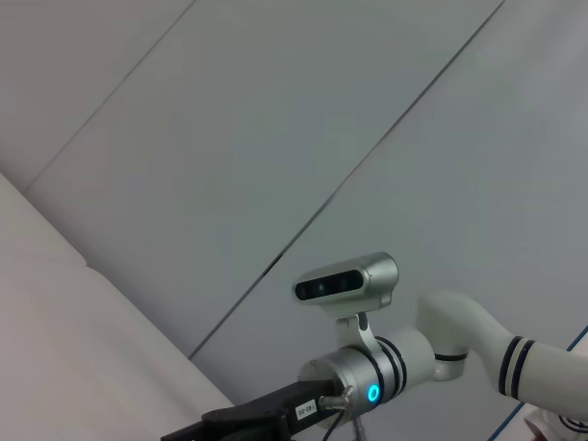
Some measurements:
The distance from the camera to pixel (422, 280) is 842 mm.
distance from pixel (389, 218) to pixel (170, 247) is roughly 339 mm
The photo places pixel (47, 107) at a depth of 979 mm.
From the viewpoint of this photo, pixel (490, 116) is 865 mm away.
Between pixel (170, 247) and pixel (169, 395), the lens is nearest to pixel (169, 395).
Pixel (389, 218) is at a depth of 864 mm.
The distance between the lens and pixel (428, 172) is 865 mm.
